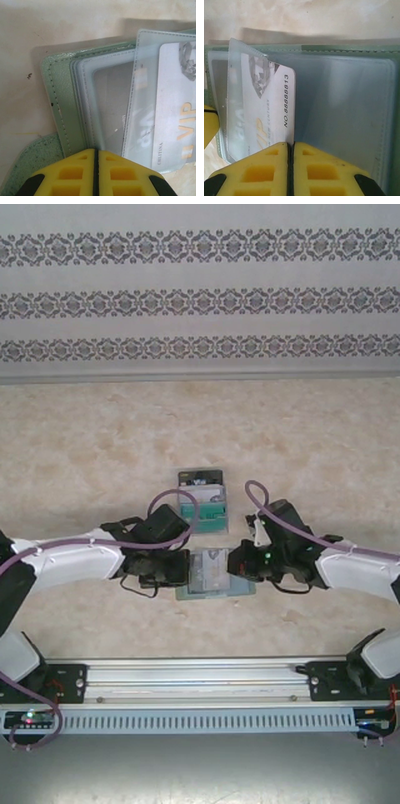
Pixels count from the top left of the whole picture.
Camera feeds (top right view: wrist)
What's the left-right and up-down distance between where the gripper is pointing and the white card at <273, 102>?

left by 0.9 cm / up by 1.9 cm

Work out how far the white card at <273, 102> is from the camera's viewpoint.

9.8 cm

